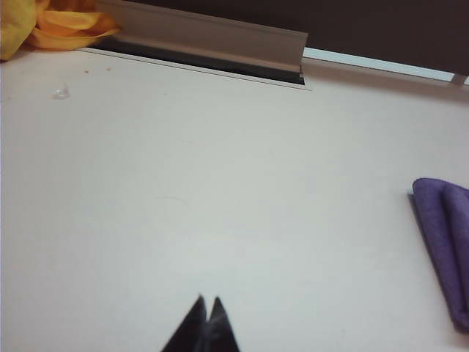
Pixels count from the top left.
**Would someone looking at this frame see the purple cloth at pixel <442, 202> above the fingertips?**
Yes.

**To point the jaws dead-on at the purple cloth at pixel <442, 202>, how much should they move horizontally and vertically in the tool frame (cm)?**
The alignment correction needed for the purple cloth at pixel <442, 202> in the gripper's own frame is 19.2 cm to the right and 9.0 cm down.

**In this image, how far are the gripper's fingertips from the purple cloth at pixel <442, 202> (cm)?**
The purple cloth at pixel <442, 202> is 28.8 cm away.

